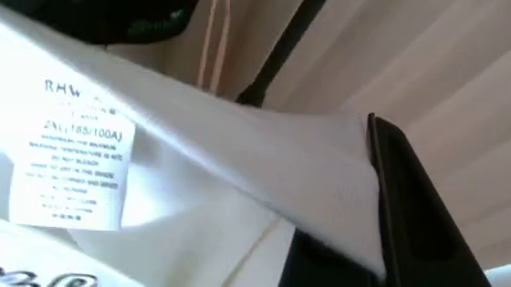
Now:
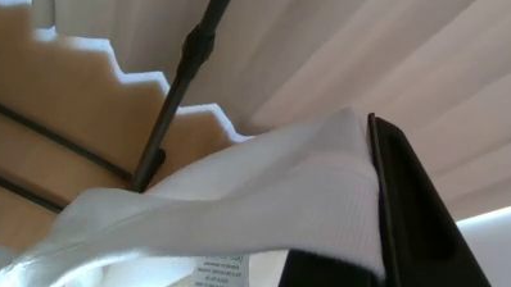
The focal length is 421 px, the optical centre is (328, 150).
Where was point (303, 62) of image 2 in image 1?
[331, 114]
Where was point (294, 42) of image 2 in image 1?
[323, 96]
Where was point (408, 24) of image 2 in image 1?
[434, 81]
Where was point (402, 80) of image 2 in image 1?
[426, 132]
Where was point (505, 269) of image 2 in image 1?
out of view
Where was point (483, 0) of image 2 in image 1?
[505, 60]
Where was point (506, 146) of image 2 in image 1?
out of view
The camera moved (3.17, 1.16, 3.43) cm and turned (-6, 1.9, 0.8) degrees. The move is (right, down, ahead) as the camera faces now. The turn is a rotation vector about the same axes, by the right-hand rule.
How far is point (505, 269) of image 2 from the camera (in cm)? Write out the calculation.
In image 1: out of view, so can't triangulate
Estimated depth: about 113.6 cm
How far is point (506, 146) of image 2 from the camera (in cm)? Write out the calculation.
In image 1: out of view, so can't triangulate
Estimated depth: about 106.3 cm
